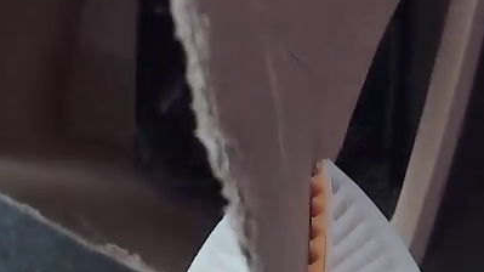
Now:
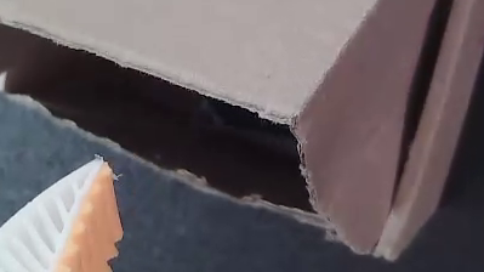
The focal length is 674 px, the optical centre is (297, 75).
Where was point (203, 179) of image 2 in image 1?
[136, 256]
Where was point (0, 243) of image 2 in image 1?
on the gripper
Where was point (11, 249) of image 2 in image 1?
on the gripper
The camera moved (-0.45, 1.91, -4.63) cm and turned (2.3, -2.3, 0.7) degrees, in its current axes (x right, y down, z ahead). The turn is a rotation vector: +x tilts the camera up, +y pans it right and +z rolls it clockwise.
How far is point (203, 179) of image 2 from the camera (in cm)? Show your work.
Match in image 1: (136, 256)
Lens distortion: too large to triangulate
Depth by eye ≈ 20.6 cm
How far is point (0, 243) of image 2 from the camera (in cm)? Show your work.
Match in image 1: it moves with the camera, so can't triangulate
Depth by eye ≈ 10.5 cm
